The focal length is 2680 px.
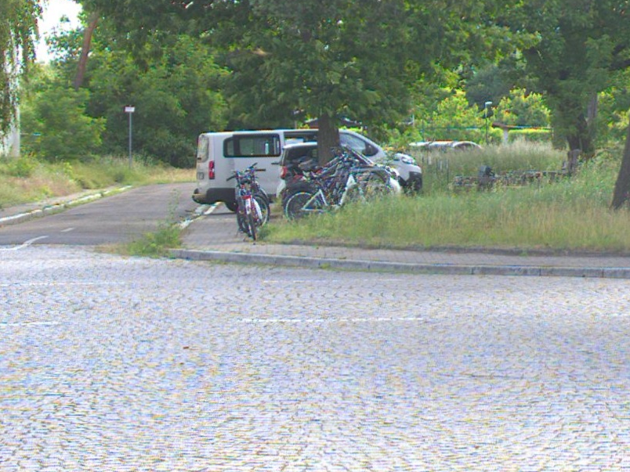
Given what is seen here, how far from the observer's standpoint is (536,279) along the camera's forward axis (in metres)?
27.8

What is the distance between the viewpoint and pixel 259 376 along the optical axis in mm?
17155

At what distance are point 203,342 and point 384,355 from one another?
75.2 inches

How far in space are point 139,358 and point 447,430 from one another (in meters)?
5.15

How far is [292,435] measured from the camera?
45.0 ft

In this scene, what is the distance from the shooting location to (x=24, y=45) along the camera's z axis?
61829mm

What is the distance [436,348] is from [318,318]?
3403mm

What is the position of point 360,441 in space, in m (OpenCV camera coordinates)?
(0.23, 1.01, 13.38)

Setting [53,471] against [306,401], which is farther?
[306,401]

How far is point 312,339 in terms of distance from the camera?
2012 centimetres

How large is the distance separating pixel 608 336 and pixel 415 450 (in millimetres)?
7341

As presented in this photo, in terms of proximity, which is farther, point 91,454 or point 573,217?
point 573,217

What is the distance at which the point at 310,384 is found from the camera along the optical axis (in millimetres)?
16657

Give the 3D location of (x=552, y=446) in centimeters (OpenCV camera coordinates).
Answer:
(117, 103, 1316)

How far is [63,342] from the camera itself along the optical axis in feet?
66.6

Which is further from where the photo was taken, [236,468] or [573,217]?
[573,217]

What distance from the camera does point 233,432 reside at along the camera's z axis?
44.9ft

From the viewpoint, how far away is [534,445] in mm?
13175

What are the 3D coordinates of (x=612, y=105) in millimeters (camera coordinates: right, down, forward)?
(8009, -3498, 72120)

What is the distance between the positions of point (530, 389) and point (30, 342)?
544cm

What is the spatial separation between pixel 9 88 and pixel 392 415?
5002 centimetres

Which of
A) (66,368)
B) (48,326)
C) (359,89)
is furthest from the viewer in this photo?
(359,89)

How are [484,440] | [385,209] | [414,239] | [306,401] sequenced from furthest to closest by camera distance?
[385,209] > [414,239] > [306,401] > [484,440]
